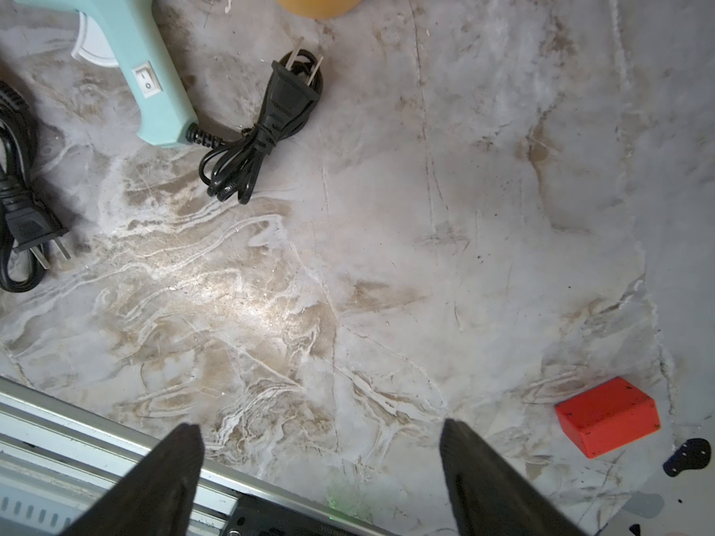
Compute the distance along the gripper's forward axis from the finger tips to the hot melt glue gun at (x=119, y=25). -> 0.129 m.
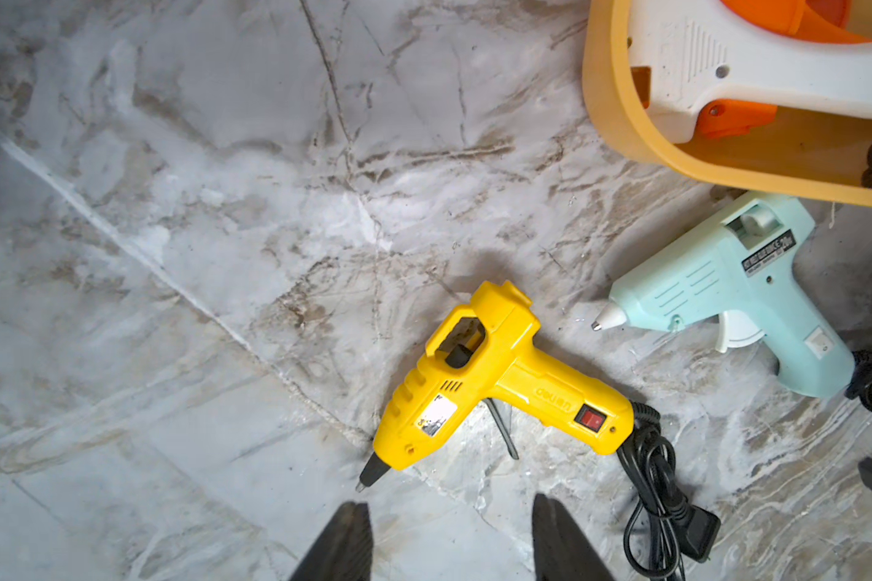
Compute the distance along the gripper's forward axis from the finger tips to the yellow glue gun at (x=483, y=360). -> 0.103 m.
